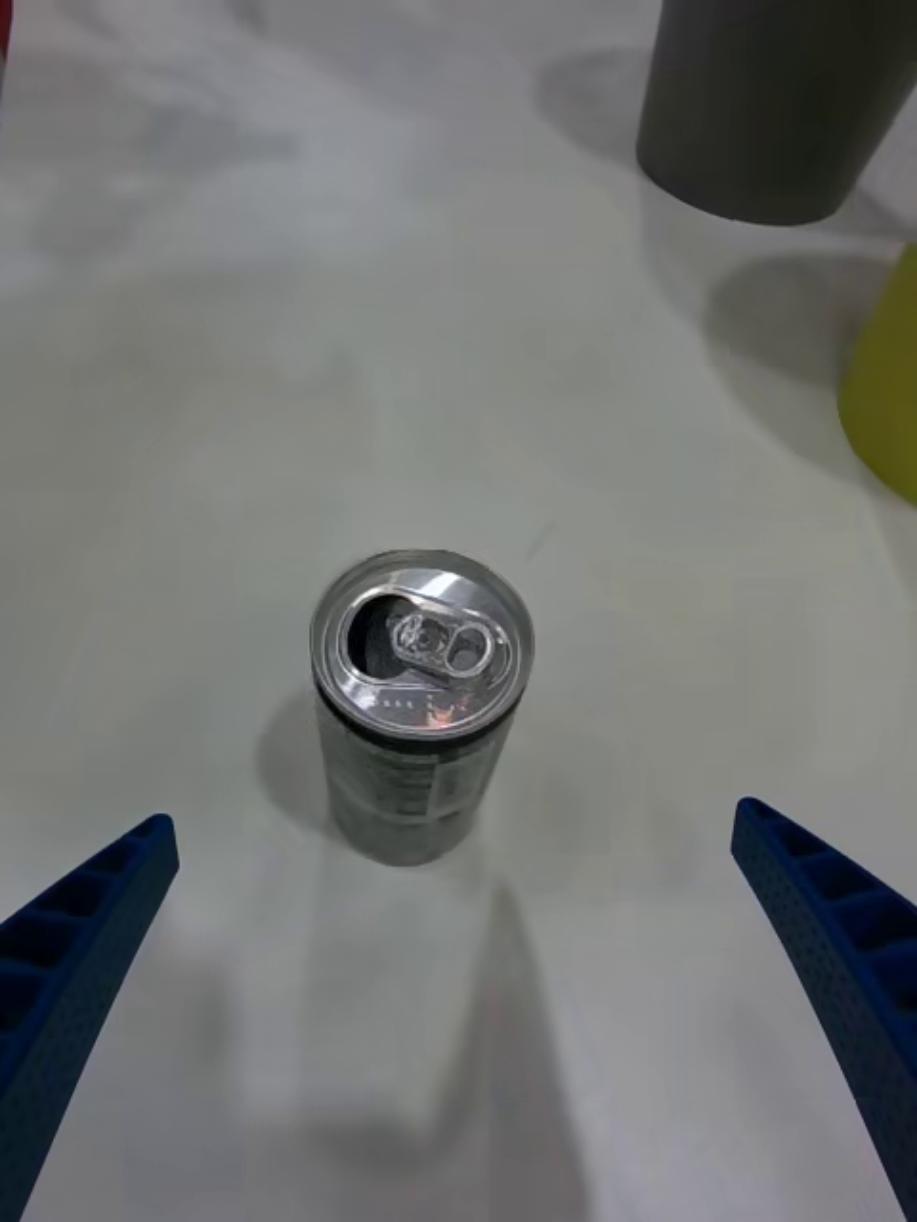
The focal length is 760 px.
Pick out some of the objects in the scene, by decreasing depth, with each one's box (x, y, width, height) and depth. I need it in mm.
dark gray cup: [636, 0, 281, 225]; 445 mm
silver soda can: [311, 550, 222, 315]; 171 mm

